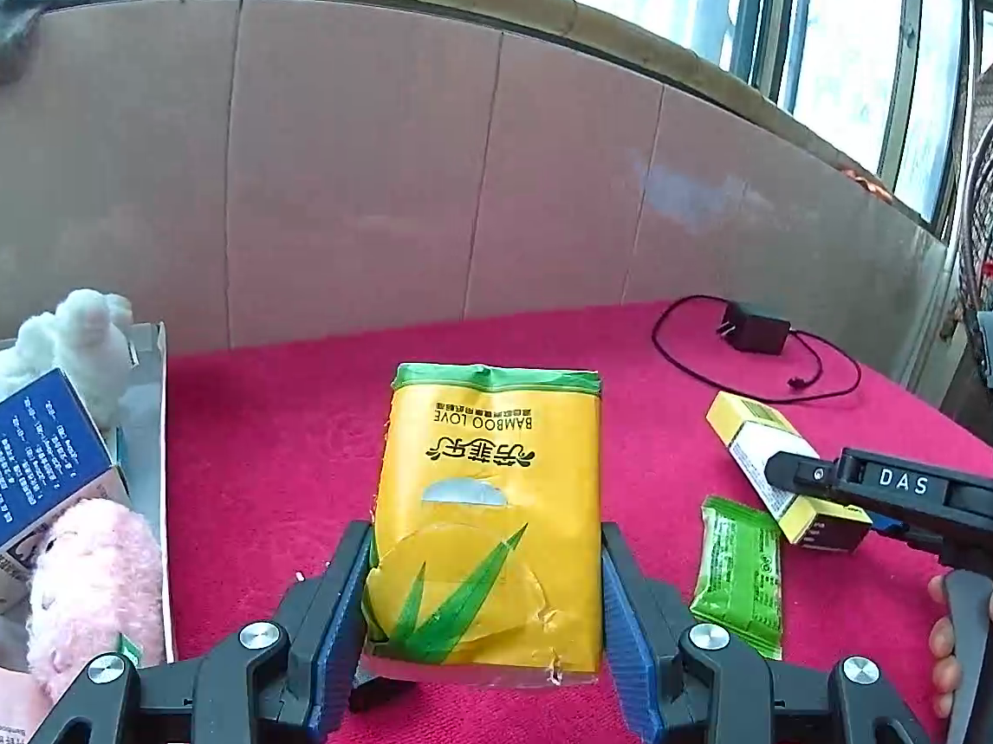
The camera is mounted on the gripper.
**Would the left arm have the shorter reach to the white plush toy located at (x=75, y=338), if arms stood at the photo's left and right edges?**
yes

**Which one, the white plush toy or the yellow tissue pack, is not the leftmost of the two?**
the yellow tissue pack

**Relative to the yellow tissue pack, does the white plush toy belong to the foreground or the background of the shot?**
the background

